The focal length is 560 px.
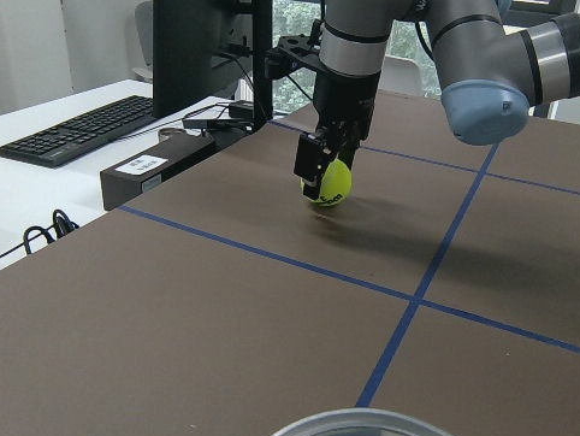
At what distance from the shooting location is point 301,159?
677 millimetres

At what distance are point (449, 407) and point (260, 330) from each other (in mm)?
181

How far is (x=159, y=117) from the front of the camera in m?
0.94

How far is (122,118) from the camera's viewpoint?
128.6 centimetres

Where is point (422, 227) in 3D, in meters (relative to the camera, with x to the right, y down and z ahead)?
(0.173, 0.012, 0.720)

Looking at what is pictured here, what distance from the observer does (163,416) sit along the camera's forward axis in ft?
1.42

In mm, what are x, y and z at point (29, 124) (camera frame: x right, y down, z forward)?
(-576, -207, 1264)

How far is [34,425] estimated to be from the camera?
42.1cm

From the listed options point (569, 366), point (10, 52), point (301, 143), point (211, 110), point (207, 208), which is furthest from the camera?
point (10, 52)

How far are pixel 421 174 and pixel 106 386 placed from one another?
1.924 feet

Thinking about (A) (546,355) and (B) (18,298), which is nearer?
(A) (546,355)

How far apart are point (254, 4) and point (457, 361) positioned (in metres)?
0.82

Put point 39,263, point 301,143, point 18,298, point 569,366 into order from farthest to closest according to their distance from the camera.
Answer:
point 301,143 → point 39,263 → point 18,298 → point 569,366

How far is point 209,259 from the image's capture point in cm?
63.1

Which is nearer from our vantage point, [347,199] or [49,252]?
[49,252]

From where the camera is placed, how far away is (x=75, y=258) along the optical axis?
24.48 inches

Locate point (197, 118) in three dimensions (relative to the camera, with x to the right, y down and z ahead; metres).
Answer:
(-0.211, -0.229, 1.295)

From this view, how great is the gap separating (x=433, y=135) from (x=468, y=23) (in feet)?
1.70

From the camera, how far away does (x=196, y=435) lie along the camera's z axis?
417 millimetres

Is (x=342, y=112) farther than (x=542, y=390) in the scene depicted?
Yes

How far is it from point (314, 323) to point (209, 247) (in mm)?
176

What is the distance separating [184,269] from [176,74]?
45.8 centimetres

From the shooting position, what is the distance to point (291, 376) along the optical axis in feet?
1.56
